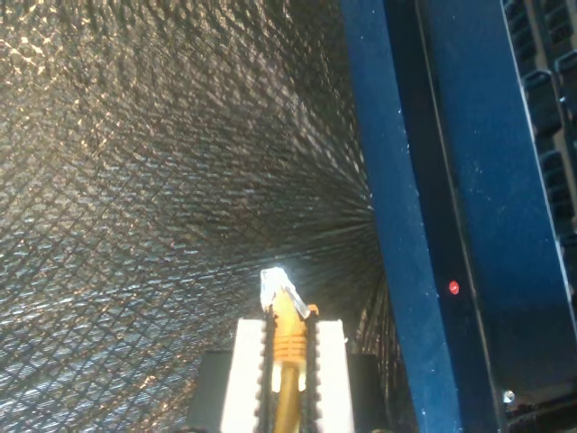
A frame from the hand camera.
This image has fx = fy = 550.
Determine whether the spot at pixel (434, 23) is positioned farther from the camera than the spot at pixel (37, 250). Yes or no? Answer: yes
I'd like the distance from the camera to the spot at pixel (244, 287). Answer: It's roughly 37.6 centimeters from the lens.
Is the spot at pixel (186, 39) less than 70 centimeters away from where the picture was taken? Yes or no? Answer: yes
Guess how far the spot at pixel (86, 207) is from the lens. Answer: I'd estimate 34.2 centimeters.
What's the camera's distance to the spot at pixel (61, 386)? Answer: Around 31.7 centimeters.
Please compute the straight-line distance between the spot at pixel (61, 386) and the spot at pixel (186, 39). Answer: Around 23.8 centimeters.
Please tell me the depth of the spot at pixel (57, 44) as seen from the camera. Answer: Its depth is about 34.8 centimeters.
